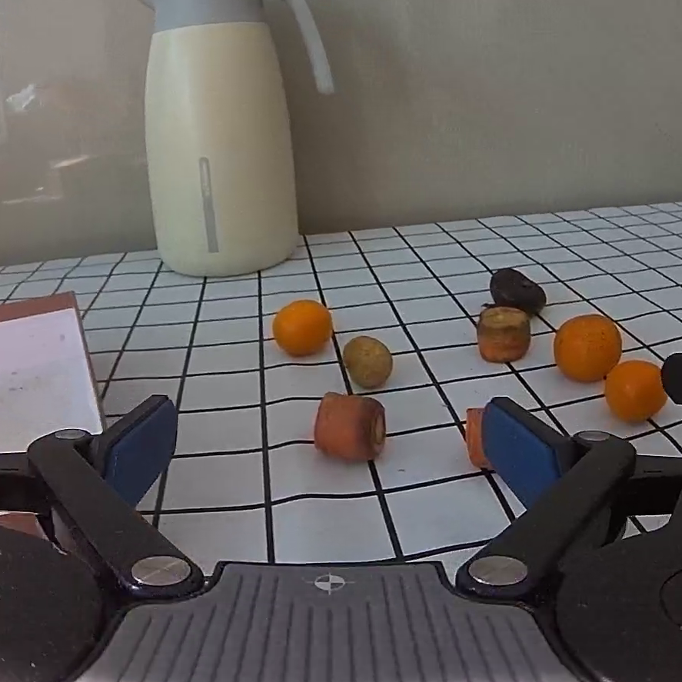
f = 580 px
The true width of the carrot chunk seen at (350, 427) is 3.2 centimetres.
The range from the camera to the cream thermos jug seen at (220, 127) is 46.0 centimetres.
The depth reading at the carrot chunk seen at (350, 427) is 24.0 centimetres.
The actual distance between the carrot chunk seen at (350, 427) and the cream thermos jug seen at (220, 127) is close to 30.4 centimetres.
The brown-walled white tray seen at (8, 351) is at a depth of 32.7 centimetres.
